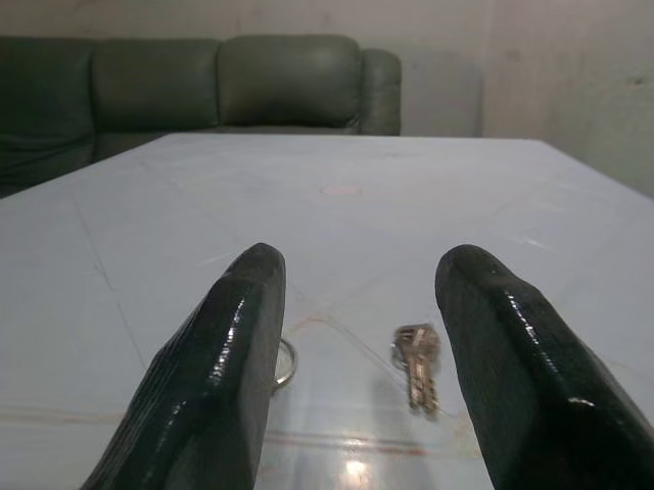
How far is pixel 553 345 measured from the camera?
6.2cm

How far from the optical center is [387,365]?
21.8cm

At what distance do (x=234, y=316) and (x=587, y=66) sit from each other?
1146 millimetres

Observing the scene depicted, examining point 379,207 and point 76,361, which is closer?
point 76,361

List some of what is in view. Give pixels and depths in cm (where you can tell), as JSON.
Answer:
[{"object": "ring", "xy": [283, 361]}, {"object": "key", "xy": [418, 361], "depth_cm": 21.5}]

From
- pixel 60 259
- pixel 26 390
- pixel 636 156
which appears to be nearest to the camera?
pixel 26 390

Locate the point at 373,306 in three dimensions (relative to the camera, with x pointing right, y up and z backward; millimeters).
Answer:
(30, -41, -269)

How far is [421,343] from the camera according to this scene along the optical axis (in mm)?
228

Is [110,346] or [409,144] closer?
[110,346]

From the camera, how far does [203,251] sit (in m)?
0.347

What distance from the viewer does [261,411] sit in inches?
2.79

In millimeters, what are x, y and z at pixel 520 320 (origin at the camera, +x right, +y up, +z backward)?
(32, -13, -68)

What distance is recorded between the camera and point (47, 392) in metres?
0.203

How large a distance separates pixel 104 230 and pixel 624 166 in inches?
36.69

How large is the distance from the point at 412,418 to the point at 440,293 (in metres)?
0.108

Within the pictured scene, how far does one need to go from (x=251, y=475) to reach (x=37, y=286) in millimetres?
297

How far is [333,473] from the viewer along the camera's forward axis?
164 mm

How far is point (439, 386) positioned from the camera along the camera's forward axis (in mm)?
204
